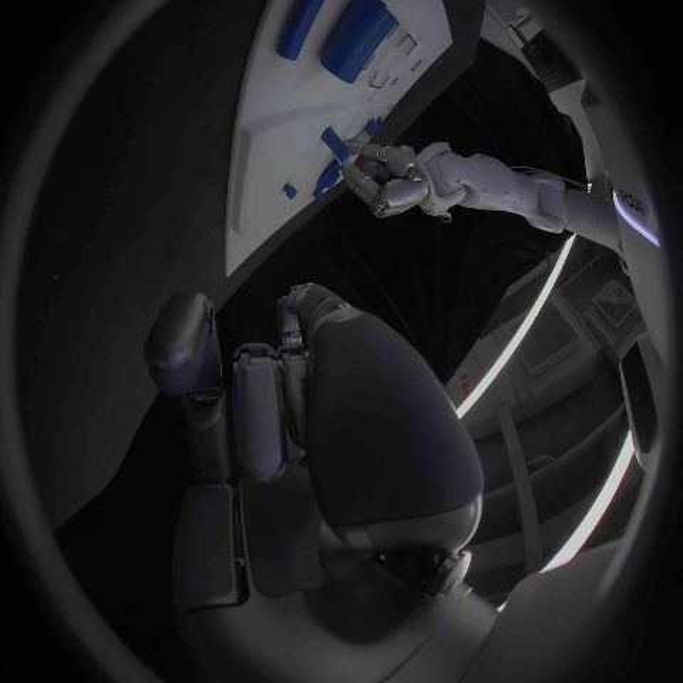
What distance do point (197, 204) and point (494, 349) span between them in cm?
437.9

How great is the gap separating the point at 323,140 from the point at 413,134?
0.77 m

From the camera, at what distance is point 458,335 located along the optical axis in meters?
1.24

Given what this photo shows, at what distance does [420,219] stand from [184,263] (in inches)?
40.08

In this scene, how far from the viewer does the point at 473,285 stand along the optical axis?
105.8 centimetres

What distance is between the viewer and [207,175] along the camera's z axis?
109mm

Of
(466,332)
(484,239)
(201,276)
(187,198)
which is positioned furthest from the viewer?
(466,332)

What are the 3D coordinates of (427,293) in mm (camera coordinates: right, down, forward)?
(540, -224, 1055)

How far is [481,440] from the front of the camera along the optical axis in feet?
8.94

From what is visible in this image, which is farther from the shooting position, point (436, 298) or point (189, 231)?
point (436, 298)

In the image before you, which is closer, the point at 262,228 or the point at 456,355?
the point at 262,228

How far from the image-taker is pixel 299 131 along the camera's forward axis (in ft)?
0.46

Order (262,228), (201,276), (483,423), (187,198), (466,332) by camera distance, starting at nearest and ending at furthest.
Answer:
(187,198) → (201,276) → (262,228) → (466,332) → (483,423)

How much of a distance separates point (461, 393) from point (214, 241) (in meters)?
3.88

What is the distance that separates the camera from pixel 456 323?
1.18m

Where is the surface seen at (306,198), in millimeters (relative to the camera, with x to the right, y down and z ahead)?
(-62, -236, 354)

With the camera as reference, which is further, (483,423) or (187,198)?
(483,423)

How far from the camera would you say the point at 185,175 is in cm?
8.9

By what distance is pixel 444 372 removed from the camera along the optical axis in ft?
4.47

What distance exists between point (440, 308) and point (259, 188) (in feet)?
3.93

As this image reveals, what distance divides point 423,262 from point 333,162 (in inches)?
32.60

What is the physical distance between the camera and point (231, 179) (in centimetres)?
13.2

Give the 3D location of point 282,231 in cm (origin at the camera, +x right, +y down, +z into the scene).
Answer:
(-12.1, -19.7, 39.4)
